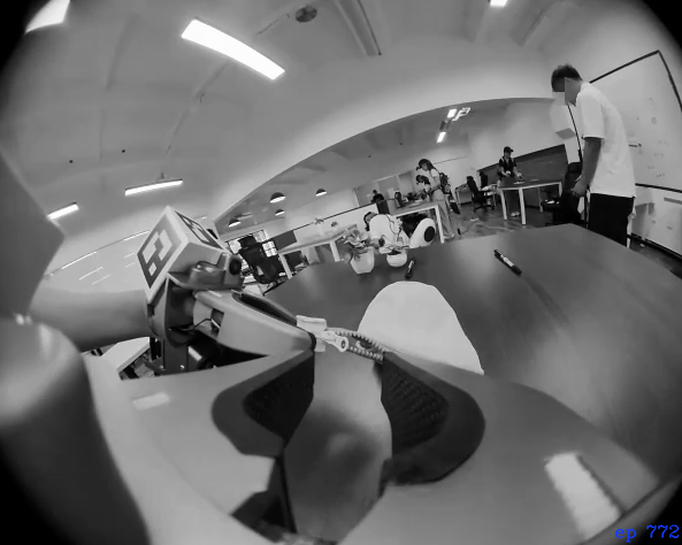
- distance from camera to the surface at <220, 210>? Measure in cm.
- roughly 386.3 centimeters
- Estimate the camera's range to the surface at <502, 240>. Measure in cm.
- roughly 41.4 centimeters
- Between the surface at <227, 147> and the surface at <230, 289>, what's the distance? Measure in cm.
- roughly 456.0 centimeters
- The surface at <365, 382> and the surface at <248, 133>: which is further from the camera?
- the surface at <248, 133>
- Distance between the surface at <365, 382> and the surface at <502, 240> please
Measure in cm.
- roughly 57.1 centimeters
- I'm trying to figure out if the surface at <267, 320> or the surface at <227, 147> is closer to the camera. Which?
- the surface at <267, 320>
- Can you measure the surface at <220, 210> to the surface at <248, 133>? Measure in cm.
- roughly 210.1 centimeters
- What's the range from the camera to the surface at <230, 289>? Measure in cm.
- roughly 16.5 centimeters
